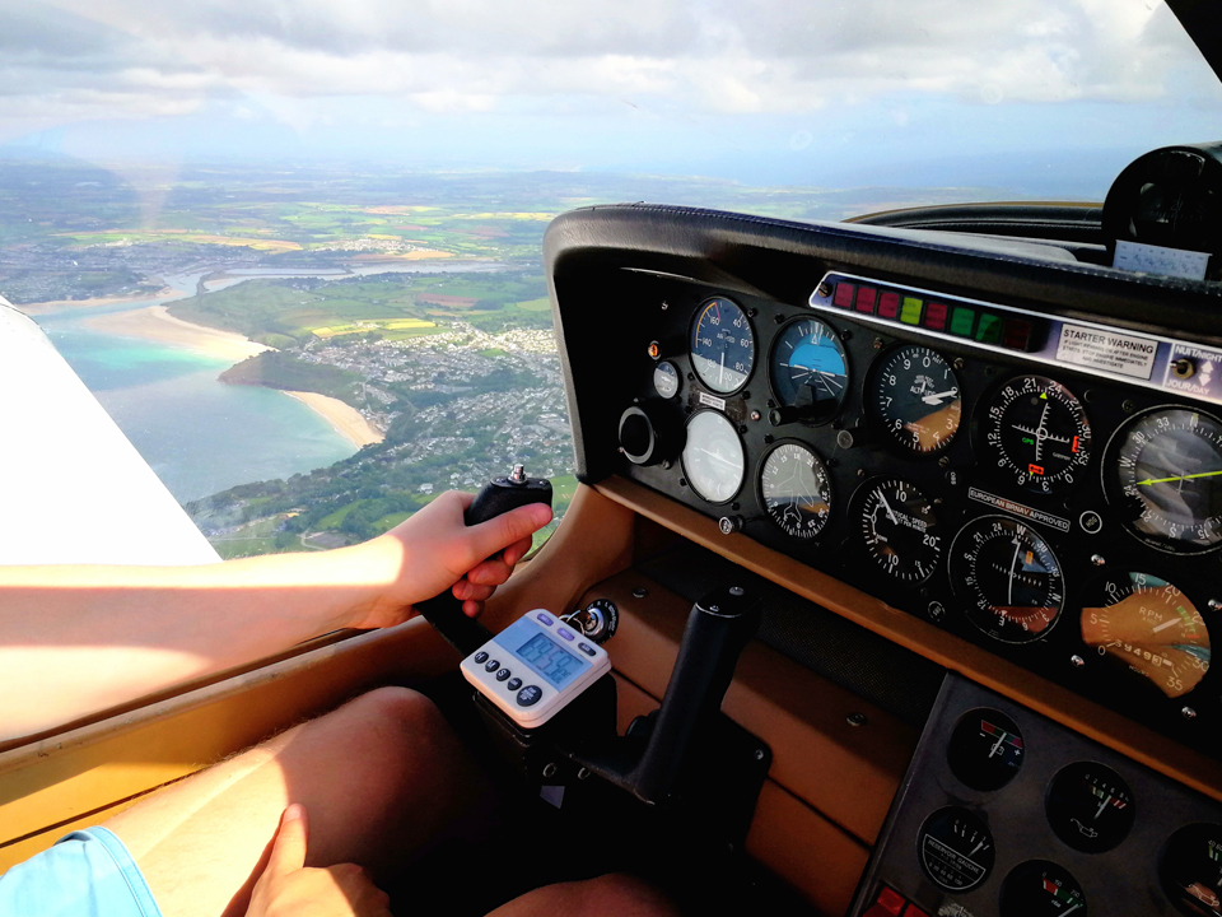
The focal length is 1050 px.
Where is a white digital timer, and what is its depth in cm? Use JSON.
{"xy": [535, 668], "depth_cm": 63.8}
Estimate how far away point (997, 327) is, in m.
0.552
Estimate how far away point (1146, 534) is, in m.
0.579
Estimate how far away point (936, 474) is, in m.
0.662
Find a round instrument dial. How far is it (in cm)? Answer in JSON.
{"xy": [1007, 578], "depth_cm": 63.6}
